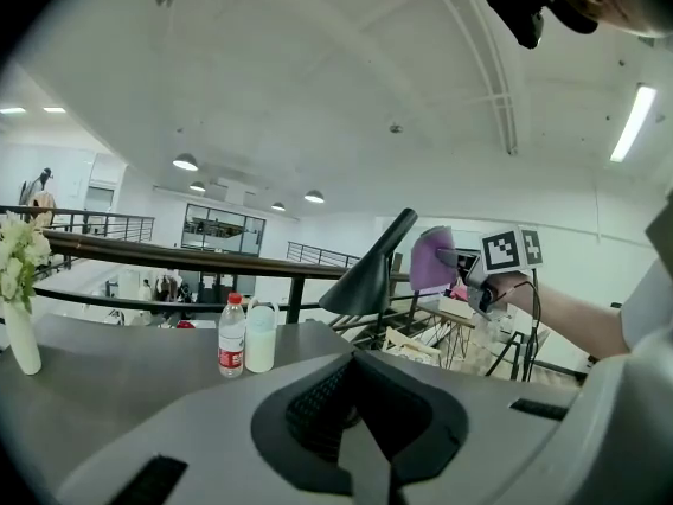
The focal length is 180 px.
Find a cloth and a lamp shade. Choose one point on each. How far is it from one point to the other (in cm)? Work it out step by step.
Cloth: pixel (430, 257), depth ≈ 38.1 cm
Lamp shade: pixel (376, 272), depth ≈ 36.4 cm
Gap in the image plane ≈ 12.9 cm
Depth gap = 38.1 − 36.4 = 1.7 cm
Straight-line distance = √(gap in the image plane² + depth gap²) = √(12.9² + 1.7²) = 13.0 cm
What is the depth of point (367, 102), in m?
2.281
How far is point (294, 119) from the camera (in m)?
2.738
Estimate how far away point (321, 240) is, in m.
5.863
